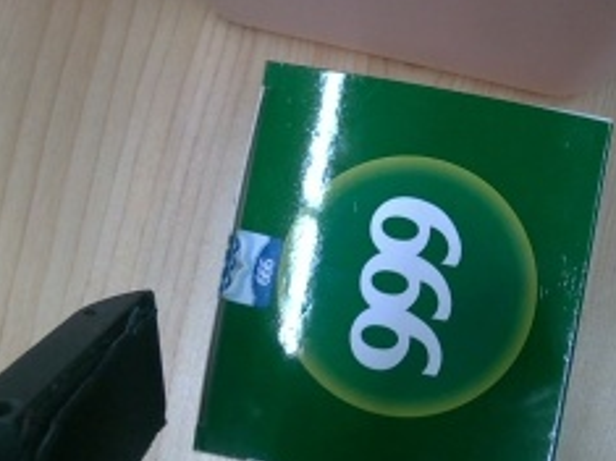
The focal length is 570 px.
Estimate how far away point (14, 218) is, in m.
0.205
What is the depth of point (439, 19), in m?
0.163
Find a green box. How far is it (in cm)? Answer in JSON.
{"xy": [407, 263], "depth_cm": 11.9}
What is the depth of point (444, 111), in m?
0.121
